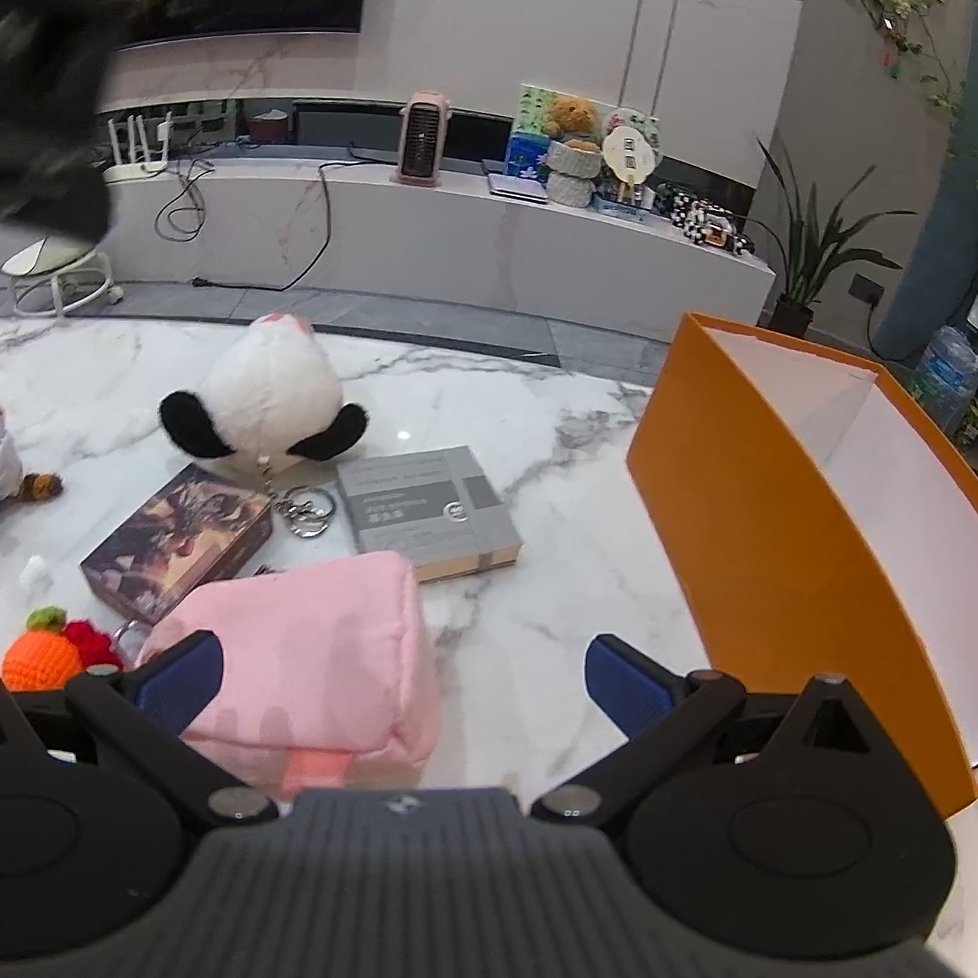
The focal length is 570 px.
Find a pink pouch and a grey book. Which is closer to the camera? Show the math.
Pink pouch: pixel (319, 652), depth ≈ 19.2 cm
Grey book: pixel (428, 512), depth ≈ 29.6 cm
Comparison: 19.2 < 29.6
Closer: pink pouch
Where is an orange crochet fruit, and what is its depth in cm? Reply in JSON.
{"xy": [42, 655], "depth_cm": 18.8}
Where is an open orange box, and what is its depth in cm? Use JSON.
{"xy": [795, 525], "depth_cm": 20.5}
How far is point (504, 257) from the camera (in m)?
1.31
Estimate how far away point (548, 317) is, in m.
1.41
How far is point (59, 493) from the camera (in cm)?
29.8
